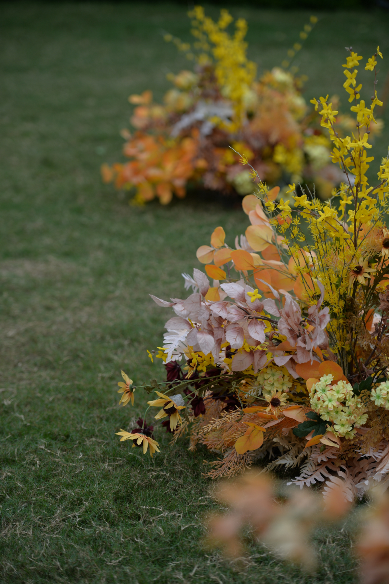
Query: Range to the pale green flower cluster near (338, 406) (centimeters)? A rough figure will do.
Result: 135 centimeters
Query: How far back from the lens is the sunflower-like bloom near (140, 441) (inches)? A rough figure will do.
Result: 55 inches
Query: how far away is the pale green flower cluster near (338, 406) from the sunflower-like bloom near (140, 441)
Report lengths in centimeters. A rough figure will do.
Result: 34 centimeters
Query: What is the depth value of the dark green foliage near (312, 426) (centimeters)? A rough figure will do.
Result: 137 centimeters
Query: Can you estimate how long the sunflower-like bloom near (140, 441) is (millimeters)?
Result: 83 millimeters
